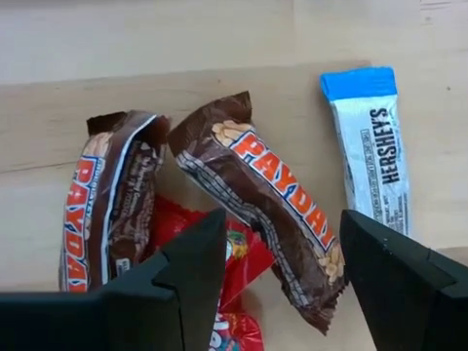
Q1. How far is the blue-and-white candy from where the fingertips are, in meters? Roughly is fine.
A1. 0.05 m.

